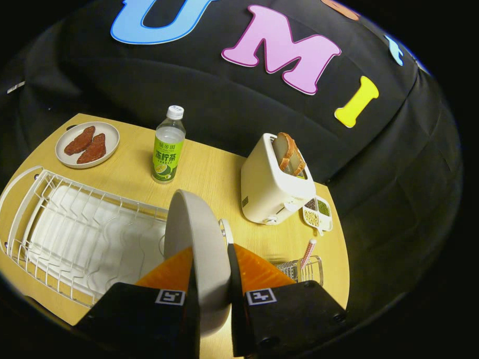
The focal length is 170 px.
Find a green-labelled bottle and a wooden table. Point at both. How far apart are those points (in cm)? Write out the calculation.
Green-labelled bottle: at (169, 147), depth ~ 32.0 cm
Wooden table: at (212, 171), depth ~ 49.7 cm
Gap in the image plane ~ 9.2 cm
Depth gap = 49.7 - 32.0 = 17.7 cm
Total distance = sqrt(gap in the image plane**2 + depth gap**2) = sqrt(9.2**2 + 17.7**2) = 19.9 cm
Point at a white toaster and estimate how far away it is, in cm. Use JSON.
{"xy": [272, 183], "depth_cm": 32.3}
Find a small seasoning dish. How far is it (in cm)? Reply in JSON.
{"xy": [317, 212], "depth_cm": 49.9}
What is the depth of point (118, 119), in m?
0.541
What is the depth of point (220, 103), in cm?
51.0
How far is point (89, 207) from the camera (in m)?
0.285
